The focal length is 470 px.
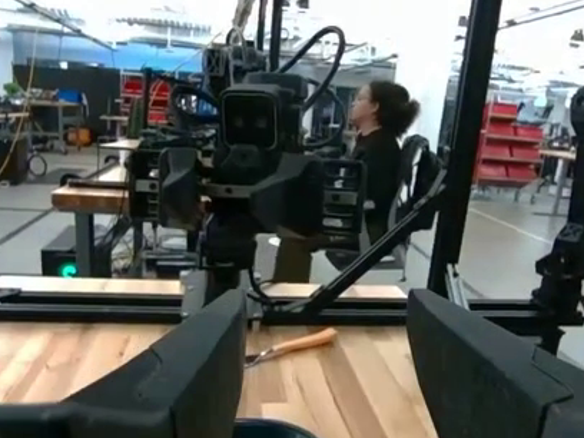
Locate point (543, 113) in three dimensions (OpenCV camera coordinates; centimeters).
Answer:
(308.5, -128.9, 569.3)

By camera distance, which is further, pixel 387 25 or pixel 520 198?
pixel 520 198

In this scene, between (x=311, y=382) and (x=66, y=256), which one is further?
(x=66, y=256)

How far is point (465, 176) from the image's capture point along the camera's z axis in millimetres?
733

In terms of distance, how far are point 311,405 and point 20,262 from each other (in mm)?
3149

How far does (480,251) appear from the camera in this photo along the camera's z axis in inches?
159.35

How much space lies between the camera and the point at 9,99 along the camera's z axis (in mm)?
5141

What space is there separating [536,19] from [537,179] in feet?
6.410

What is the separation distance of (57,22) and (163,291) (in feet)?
17.607

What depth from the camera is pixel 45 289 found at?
2.470 feet

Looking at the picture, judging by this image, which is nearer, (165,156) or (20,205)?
(165,156)

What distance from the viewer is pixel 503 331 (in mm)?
82

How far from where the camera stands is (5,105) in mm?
5110

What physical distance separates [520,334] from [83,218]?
1479mm

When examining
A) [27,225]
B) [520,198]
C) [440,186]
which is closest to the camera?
[440,186]

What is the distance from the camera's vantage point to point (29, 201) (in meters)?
4.639

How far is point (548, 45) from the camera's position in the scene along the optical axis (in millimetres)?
5271

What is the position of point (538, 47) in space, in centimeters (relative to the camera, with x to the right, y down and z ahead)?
(281.2, -194.5, 529.2)

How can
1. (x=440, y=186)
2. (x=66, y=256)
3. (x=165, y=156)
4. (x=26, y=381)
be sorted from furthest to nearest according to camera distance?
1. (x=66, y=256)
2. (x=440, y=186)
3. (x=26, y=381)
4. (x=165, y=156)

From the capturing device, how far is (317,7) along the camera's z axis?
16.810 ft

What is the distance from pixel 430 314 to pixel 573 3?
6.058 m

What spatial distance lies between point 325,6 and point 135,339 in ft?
16.884

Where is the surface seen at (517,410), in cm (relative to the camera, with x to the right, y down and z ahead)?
(3.2, 2.7, 6.4)
